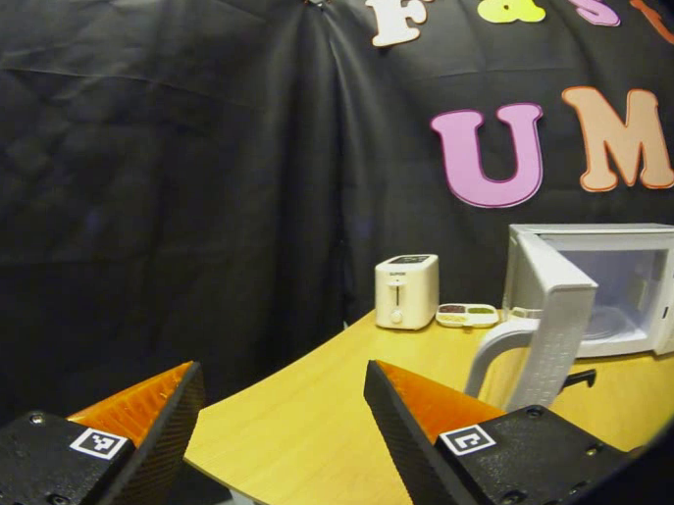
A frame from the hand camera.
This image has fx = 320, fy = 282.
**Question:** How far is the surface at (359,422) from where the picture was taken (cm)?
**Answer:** Looks like 34 centimetres.

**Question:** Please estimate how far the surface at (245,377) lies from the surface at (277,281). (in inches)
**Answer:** About 11 inches, straight-line.

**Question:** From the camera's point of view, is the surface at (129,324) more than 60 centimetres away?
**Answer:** no

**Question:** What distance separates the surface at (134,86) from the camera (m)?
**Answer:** About 0.41 metres.

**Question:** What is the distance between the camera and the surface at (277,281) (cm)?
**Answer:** Close to 74 centimetres.

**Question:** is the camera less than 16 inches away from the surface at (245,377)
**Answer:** no

